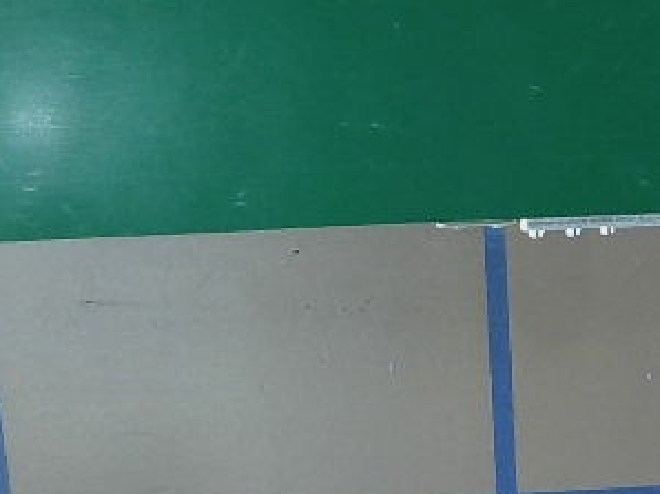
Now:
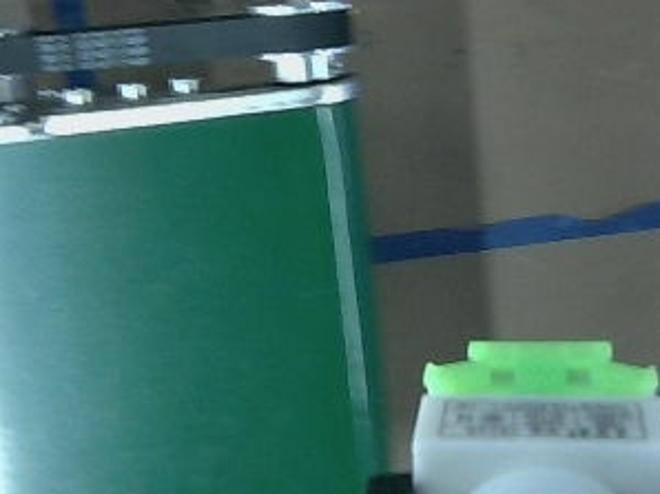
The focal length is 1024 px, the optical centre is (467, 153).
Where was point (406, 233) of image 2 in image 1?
out of view
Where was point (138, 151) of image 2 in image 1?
out of view
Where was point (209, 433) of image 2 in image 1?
[590, 63]
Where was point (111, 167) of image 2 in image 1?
out of view
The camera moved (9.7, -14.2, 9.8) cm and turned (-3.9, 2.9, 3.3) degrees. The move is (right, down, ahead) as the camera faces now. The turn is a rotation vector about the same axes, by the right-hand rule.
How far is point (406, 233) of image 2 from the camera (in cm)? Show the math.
Same point in image 1: out of view, so can't triangulate
Estimated depth ≈ 35.6 cm
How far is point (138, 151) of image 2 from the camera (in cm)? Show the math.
Same point in image 1: out of view, so can't triangulate
Estimated depth ≈ 27.3 cm
